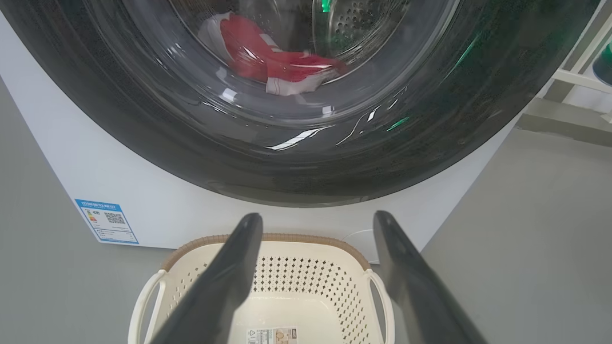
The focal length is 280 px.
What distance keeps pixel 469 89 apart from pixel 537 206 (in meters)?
0.762

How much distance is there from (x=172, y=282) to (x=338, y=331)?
0.895 feet

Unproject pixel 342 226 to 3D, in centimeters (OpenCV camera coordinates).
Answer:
(6.3, 9.4, 47.5)

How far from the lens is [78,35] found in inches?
9.85

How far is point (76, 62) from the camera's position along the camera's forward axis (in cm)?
26.1

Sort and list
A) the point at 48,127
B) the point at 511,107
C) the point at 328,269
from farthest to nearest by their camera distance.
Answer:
the point at 328,269
the point at 48,127
the point at 511,107

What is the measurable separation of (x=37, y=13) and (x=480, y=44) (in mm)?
383

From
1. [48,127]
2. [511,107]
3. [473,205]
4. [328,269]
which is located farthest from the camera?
[473,205]

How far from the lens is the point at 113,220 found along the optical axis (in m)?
0.473

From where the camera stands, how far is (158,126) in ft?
0.994

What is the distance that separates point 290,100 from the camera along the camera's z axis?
366mm

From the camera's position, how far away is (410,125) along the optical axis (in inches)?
11.43

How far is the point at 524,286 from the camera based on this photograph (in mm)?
581

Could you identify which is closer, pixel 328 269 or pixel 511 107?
pixel 511 107

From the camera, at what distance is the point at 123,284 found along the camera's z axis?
1.615ft

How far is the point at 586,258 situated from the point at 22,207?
1.317m

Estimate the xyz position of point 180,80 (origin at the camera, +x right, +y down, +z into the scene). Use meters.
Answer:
(-0.137, -0.100, 0.310)

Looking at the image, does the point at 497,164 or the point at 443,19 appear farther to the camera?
the point at 497,164

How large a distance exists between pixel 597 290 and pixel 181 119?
3.035ft

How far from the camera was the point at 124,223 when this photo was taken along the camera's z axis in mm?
476

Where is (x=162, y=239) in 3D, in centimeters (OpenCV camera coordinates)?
(-25.8, 12.2, 50.9)

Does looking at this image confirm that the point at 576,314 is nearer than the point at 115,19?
No

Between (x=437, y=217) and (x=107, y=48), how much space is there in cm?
48.7
